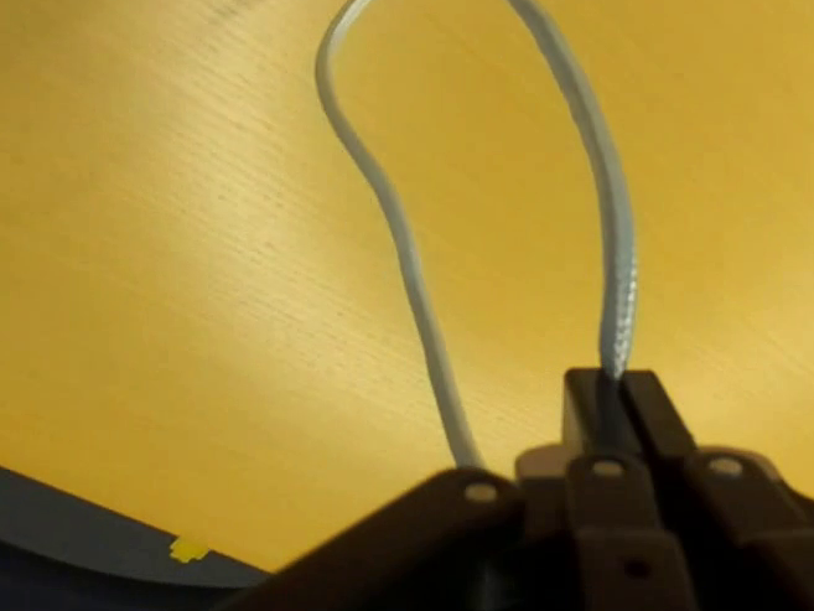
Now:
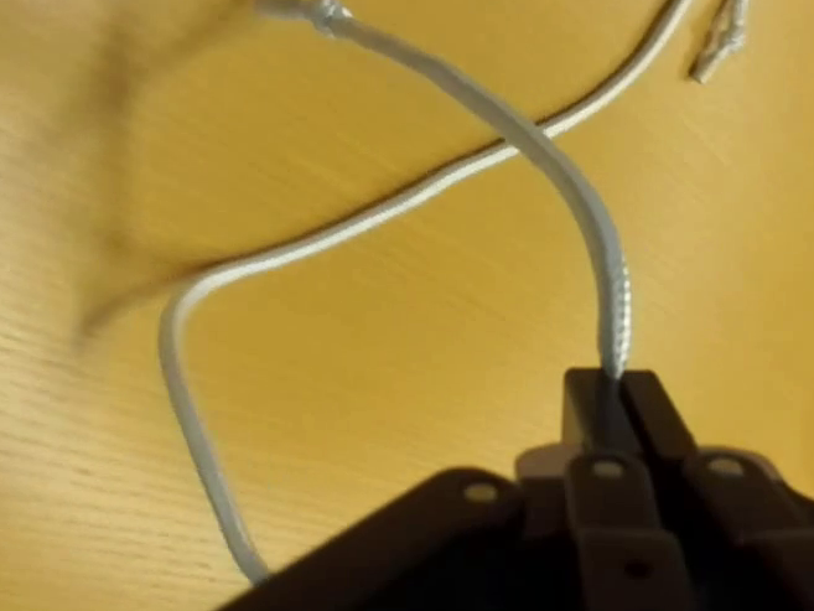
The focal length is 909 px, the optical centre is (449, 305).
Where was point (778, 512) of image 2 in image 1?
on the gripper
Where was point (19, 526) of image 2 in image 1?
[27, 96]
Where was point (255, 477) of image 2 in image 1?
[227, 124]
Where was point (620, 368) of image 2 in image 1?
on the gripper
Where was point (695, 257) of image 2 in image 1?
[716, 46]
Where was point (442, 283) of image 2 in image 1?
out of view
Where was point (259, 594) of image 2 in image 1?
on the gripper
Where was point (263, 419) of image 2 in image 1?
[236, 72]
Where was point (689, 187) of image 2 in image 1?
out of view
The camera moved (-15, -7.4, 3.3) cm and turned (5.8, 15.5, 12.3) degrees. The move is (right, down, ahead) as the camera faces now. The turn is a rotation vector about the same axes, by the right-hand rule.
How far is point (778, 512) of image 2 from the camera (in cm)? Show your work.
Same point in image 1: it moves with the camera, so can't triangulate
Depth by eye ≈ 11.7 cm
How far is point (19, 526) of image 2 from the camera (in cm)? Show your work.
Same point in image 1: (27, 96)
Lens distortion: small
With the camera's turn undone = (27, 96) rotated by (-5.8, -15.5, -12.3) degrees = (-348, 300)
Parallax in x = -348 − 19 = -367 px
Pixels from centre = -348 − 449 = -797 px
Depth = (focal length × move right − pixels from centre × move ahead) / parallax = (909 × (-15) − (-797) × 3.3) / (-367) = (-13635 − (-2630.1)) / (-367) = -11004.9 / (-367) = 30.0 cm
